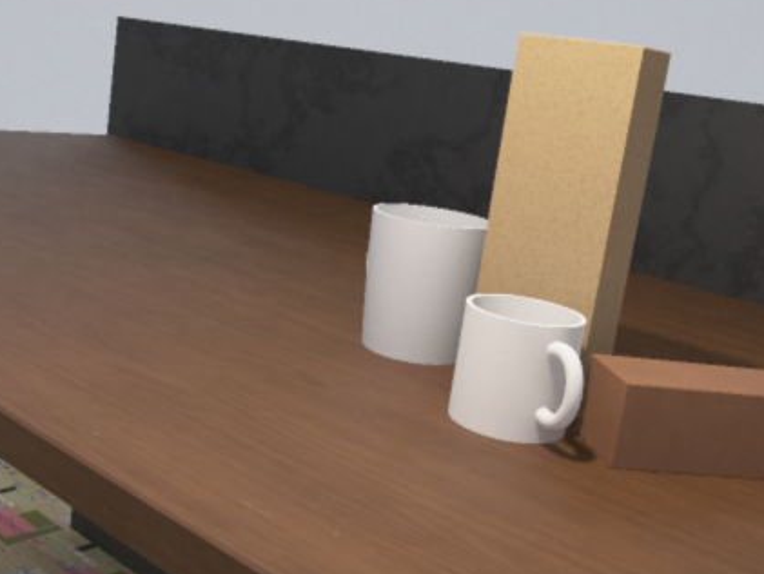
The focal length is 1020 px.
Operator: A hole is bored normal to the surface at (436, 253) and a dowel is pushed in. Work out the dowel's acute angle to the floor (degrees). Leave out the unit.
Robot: 2
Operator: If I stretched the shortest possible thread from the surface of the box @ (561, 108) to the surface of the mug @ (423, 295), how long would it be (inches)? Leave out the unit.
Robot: 0.8
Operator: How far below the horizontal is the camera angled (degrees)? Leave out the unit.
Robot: 12
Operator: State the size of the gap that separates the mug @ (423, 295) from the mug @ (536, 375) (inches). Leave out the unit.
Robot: 2.7
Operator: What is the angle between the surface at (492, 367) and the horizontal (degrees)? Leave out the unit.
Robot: 90
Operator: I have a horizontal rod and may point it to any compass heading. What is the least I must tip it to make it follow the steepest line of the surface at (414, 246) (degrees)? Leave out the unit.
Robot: 88
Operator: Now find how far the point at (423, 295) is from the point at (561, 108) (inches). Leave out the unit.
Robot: 6.6
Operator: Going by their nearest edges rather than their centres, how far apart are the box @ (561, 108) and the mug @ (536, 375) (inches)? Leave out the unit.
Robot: 0.3
